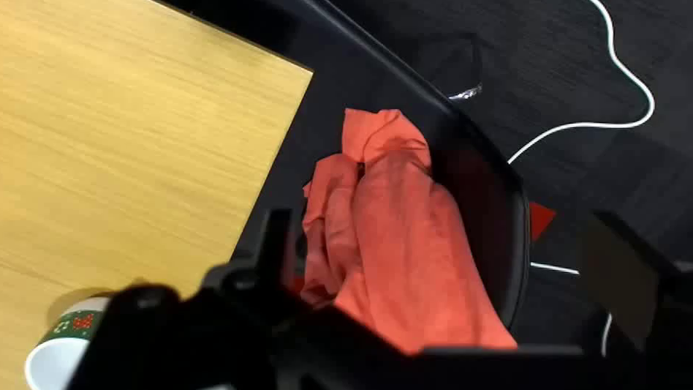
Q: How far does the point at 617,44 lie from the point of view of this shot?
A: Approximately 139.2 cm.
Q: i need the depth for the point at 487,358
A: It's about 9.7 cm away.
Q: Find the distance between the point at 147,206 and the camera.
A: Depth: 59.1 cm.
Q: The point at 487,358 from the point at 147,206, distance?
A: About 55.2 cm.
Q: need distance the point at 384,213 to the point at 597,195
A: That's roughly 112.9 cm.
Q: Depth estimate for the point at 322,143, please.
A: Around 98.0 cm.
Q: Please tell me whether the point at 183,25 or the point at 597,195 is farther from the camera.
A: Looks like the point at 597,195.
